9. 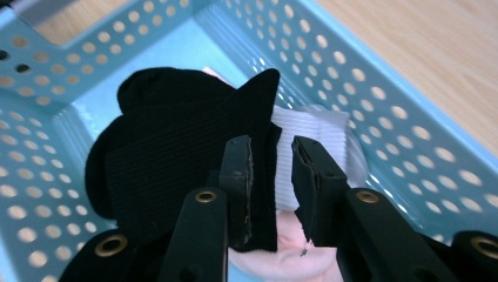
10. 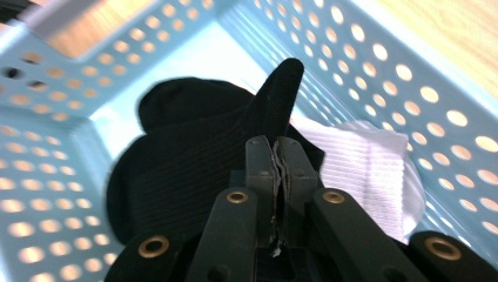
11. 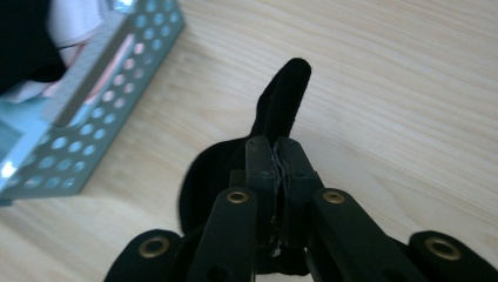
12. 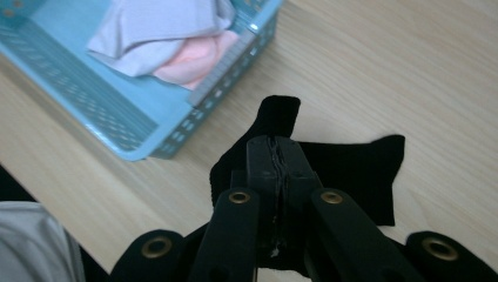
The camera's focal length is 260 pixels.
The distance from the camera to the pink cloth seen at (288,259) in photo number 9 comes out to 16.5 cm.
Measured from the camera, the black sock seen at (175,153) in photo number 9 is 18.0 cm away.
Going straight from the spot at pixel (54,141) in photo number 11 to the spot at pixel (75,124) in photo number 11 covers 1.7 cm.
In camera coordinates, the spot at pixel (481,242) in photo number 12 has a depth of 24.3 cm.
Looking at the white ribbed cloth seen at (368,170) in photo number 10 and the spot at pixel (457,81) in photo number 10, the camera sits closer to the spot at pixel (457,81) in photo number 10.
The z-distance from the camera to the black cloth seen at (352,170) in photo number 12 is 26.3 cm.
